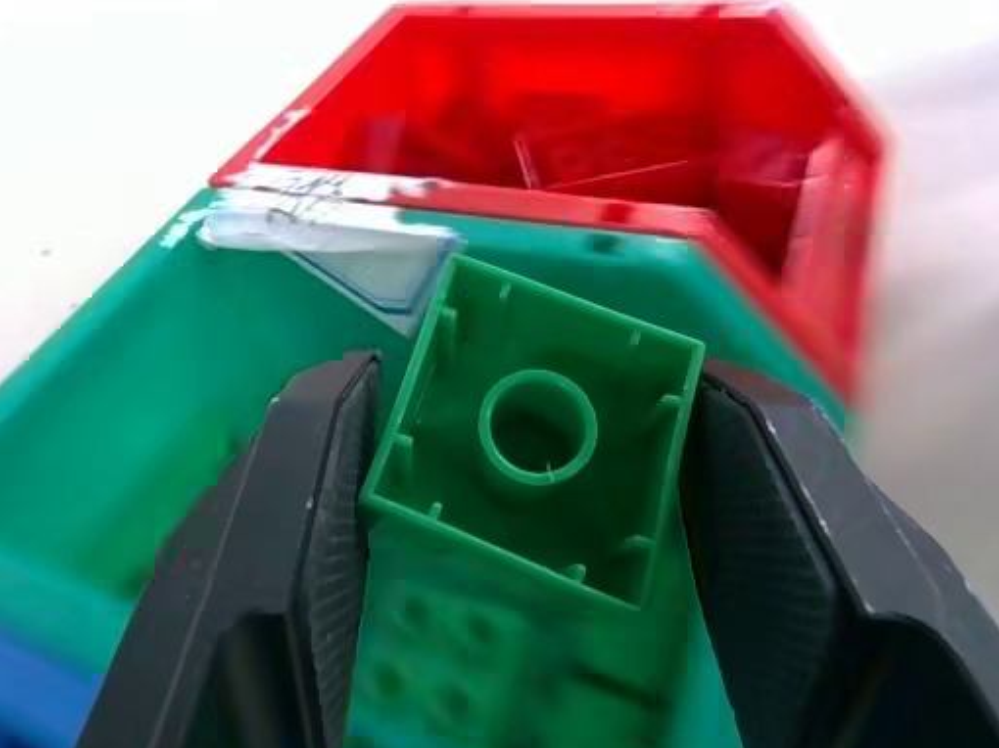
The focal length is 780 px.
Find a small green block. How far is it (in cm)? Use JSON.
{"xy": [531, 451], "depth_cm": 9.6}
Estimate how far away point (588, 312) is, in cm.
9.2
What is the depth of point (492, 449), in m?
0.089
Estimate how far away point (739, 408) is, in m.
0.079
